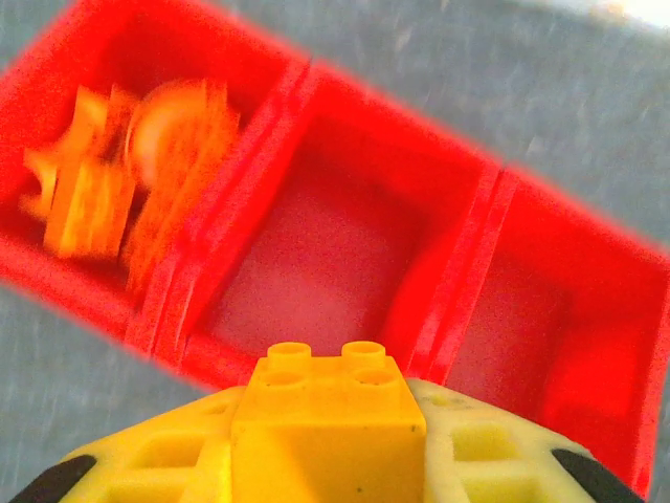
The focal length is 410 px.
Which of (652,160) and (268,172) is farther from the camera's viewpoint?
(652,160)

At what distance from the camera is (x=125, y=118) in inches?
9.81

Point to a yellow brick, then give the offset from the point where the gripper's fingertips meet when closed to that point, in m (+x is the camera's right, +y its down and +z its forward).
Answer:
(330, 402), offset (-0.001, -0.009, -0.024)

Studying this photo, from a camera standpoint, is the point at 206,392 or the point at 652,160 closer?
the point at 206,392

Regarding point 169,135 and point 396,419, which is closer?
point 396,419

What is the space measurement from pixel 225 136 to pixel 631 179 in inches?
13.04

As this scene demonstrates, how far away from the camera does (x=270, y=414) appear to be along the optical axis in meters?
0.066

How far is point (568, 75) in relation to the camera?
36.2cm

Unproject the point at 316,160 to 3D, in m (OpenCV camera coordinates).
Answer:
(-0.009, -0.065, 0.293)

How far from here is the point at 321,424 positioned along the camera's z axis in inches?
2.52

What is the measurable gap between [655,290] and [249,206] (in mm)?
230

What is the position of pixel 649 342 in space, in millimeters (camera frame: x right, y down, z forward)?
(172, 48, 219)

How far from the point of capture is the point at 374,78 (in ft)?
1.069

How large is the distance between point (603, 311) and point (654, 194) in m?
0.154

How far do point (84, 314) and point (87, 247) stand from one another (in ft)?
0.116

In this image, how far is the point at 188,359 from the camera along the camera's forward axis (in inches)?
8.23

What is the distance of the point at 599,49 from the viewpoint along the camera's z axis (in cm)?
37.7

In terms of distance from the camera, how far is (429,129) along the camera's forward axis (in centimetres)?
22.7
